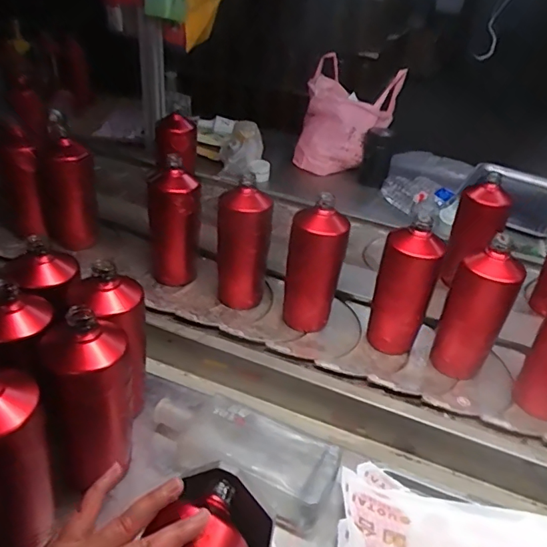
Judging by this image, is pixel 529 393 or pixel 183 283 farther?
pixel 183 283

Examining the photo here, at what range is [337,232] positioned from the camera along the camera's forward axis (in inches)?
27.83

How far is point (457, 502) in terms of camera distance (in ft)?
1.901

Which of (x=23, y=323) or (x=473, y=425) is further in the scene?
(x=473, y=425)

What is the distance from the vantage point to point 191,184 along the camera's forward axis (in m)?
0.781

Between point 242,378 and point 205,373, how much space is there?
6.2 centimetres

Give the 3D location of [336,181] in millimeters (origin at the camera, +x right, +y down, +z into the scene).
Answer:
(183, -266, 1455)

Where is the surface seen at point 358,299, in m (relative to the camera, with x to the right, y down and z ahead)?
(0.148, 0.046, 0.871)

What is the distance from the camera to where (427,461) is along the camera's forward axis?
2.207 feet

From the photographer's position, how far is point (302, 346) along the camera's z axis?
755 millimetres

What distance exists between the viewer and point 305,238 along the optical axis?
71.6 centimetres

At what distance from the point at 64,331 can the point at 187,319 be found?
0.297 metres

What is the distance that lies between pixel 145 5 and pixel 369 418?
1.012 m

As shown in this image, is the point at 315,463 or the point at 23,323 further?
the point at 315,463

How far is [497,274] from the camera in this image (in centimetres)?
64.2

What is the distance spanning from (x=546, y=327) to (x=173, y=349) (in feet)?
1.704

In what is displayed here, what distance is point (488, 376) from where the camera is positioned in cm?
74.6

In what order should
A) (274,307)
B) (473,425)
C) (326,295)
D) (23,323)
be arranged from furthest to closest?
(274,307) > (326,295) > (473,425) > (23,323)

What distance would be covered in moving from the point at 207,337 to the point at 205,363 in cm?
4.9

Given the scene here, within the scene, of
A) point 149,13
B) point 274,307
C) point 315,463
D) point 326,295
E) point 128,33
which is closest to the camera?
point 315,463

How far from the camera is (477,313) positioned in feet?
2.223

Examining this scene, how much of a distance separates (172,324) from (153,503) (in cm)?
39.4

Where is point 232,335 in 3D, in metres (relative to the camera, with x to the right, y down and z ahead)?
(-0.062, 0.095, 0.762)
